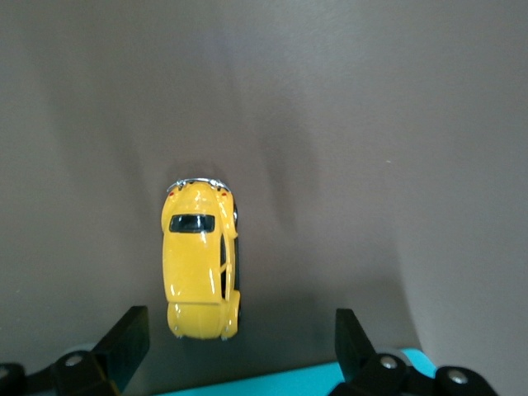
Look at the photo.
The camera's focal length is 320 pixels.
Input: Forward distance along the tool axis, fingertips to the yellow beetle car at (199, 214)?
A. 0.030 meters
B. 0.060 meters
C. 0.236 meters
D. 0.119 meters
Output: A.
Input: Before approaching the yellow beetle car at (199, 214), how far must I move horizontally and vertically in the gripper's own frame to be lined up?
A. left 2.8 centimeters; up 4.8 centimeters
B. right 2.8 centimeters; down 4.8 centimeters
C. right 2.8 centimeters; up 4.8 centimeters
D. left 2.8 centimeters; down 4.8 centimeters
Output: A.
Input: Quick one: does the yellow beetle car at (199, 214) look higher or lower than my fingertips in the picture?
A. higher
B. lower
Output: A.
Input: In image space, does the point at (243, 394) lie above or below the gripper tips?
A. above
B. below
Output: B.
